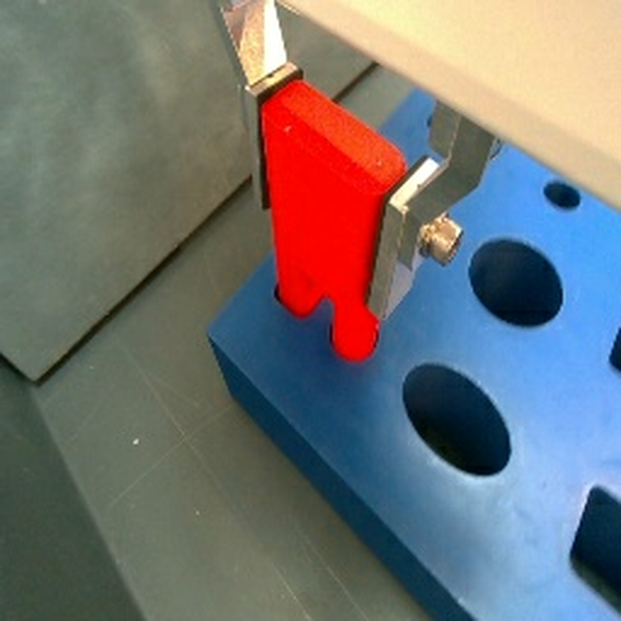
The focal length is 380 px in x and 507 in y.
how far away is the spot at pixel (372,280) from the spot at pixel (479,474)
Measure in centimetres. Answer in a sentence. Measured point to point, the spot at pixel (479,474) and the spot at pixel (372,280) are 10.6 centimetres apart.
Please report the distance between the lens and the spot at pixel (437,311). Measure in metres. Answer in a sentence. The z-distance from the camera to the spot at pixel (437,311) is 0.178 metres.
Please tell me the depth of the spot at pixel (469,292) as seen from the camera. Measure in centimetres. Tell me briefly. The spot at pixel (469,292) sits 18.2 centimetres from the camera.
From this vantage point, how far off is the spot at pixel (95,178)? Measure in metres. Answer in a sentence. The distance from the camera to the spot at pixel (95,178) is 0.246 metres.
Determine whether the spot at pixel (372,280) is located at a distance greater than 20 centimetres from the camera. No.
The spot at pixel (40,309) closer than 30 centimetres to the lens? Yes.
